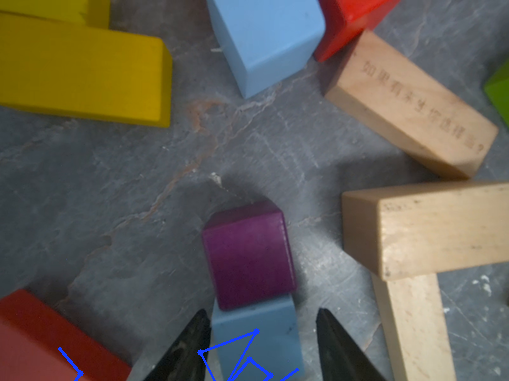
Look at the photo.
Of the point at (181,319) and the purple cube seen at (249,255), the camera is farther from the point at (181,319).
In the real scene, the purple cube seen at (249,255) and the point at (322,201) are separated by 1.9 inches, point to point.
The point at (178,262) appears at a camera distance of 4.0 inches.
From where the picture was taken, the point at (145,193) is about 3.9 inches away.
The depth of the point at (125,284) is 4.0 inches.
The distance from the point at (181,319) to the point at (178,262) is 1.1 inches.
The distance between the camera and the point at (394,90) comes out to 3.4 inches.
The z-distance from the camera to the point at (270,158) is 3.9 inches.
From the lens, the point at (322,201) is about 4.1 inches away.
